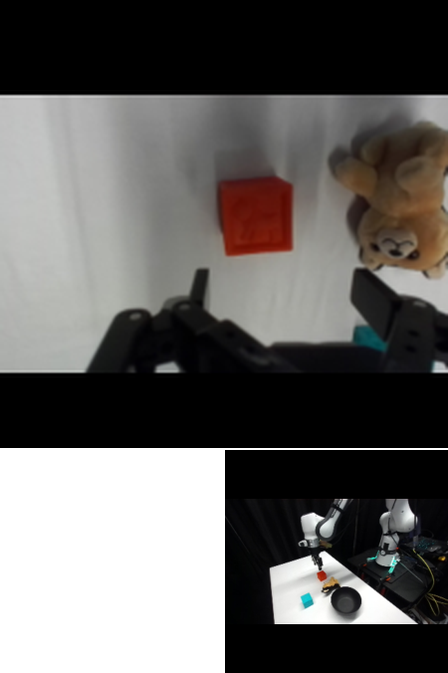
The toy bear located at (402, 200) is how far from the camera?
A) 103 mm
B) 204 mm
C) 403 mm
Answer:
B) 204 mm
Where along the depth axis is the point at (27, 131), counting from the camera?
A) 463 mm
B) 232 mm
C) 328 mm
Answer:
B) 232 mm
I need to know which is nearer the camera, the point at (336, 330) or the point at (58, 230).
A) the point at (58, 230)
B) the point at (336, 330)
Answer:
A) the point at (58, 230)
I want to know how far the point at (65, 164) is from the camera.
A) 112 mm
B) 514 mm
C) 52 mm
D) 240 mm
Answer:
D) 240 mm
